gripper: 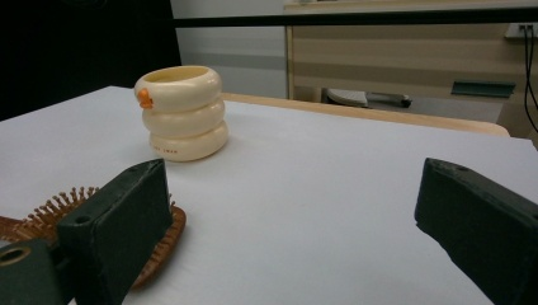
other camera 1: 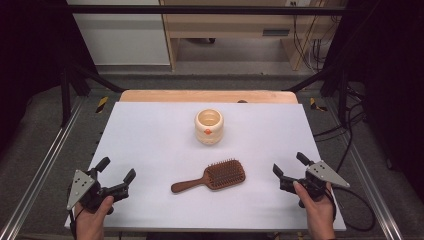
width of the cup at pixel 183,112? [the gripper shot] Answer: 9.6 cm.
